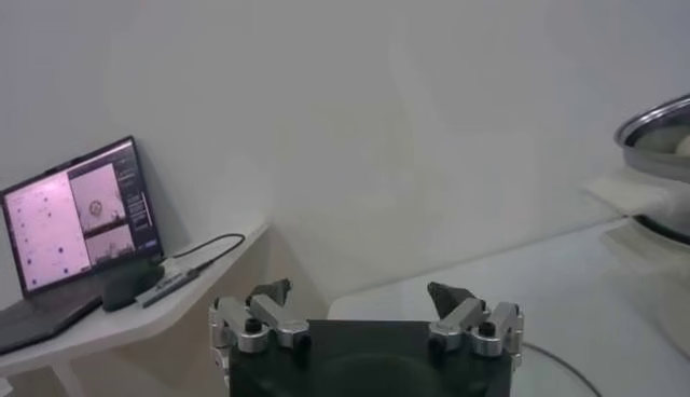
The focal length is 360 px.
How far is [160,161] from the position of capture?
722 millimetres

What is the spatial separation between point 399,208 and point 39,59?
0.773 m

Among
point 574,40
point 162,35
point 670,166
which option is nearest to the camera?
point 670,166

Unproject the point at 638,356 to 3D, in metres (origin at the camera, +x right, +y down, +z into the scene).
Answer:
(0.307, 0.164, 0.369)

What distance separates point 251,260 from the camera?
75.2 cm

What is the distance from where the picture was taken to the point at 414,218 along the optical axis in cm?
67.2

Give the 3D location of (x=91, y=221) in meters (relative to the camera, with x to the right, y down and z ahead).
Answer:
(-0.525, 0.044, 0.721)

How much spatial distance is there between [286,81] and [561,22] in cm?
46.2

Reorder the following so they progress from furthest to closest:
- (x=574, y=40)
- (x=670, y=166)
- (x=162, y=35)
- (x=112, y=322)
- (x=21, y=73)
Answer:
(x=21, y=73) > (x=162, y=35) > (x=574, y=40) > (x=112, y=322) > (x=670, y=166)

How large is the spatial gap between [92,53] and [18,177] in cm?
34.7

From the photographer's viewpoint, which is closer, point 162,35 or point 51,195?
point 162,35

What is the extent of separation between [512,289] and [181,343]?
0.749 meters

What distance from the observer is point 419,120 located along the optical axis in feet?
2.054

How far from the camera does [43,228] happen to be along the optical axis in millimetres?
747

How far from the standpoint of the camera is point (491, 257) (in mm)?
654

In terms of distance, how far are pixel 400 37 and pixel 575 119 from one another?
0.322 meters

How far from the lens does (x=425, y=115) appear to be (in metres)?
0.622

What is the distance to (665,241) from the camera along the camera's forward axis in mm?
297

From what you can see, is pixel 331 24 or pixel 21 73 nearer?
pixel 331 24

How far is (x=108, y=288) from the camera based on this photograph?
476 mm

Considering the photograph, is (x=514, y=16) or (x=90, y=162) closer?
(x=514, y=16)

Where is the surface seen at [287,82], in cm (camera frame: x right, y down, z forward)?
(-10.8, -21.3, 64.4)

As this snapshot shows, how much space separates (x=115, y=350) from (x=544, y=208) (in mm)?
1045
